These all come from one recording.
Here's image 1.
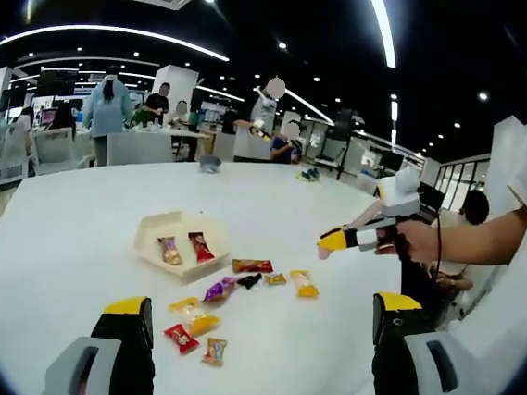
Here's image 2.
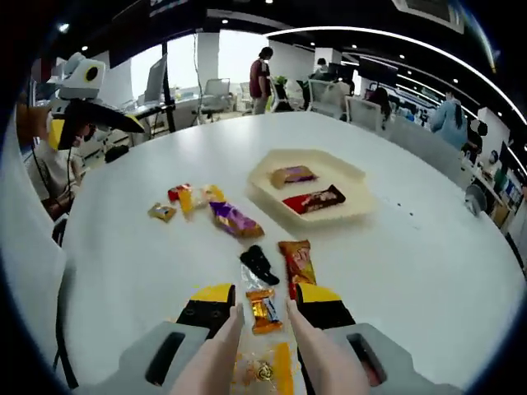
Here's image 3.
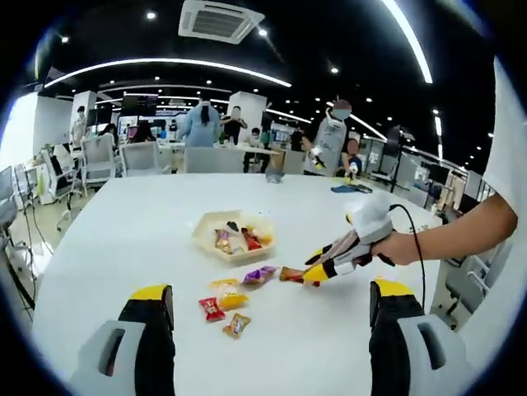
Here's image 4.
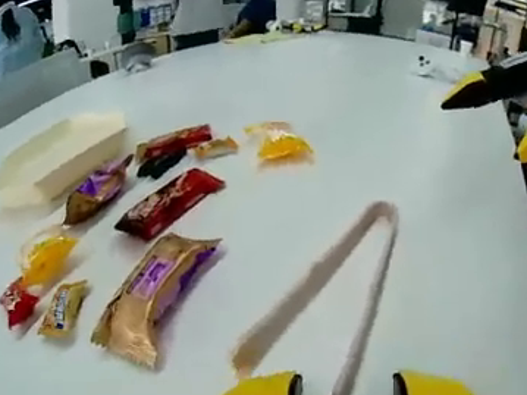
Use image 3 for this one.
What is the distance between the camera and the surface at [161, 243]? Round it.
36 cm
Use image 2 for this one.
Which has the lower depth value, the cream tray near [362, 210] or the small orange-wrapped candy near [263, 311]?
The small orange-wrapped candy
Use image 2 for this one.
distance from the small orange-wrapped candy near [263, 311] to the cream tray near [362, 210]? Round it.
18 cm
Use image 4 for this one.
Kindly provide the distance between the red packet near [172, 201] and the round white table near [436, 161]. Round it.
24 cm
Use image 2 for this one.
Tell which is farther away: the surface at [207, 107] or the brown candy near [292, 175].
The surface at [207, 107]
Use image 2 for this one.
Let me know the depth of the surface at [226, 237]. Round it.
21 cm
